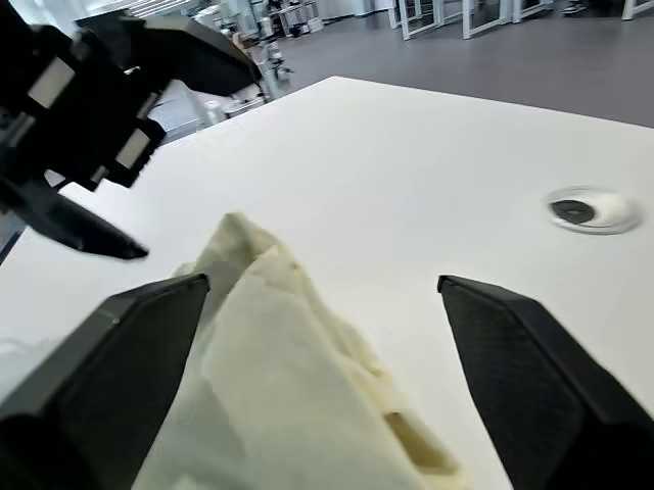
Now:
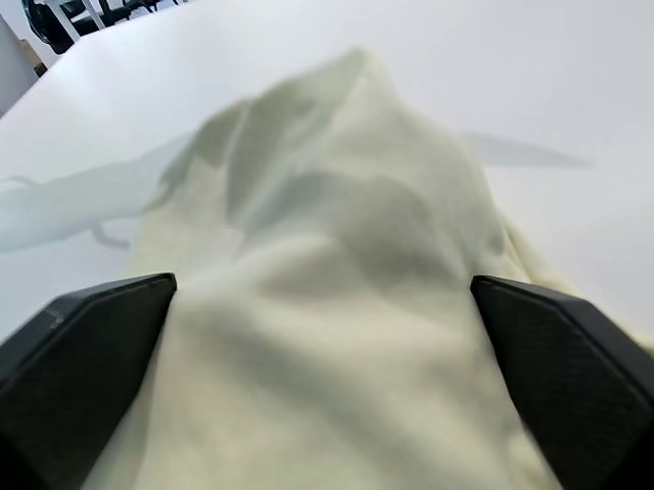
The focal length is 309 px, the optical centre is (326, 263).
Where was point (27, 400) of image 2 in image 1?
on the gripper
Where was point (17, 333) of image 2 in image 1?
on the gripper
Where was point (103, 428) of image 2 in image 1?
on the gripper
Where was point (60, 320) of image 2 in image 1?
on the gripper
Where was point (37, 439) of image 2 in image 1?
on the gripper
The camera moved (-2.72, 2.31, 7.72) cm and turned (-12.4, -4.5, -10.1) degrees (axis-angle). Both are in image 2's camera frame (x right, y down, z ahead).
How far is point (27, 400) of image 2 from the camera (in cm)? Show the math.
Same point in image 1: it moves with the camera, so can't triangulate
Estimated depth ≈ 4.9 cm
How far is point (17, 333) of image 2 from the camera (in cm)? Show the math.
Same point in image 1: it moves with the camera, so can't triangulate
Estimated depth ≈ 5.5 cm
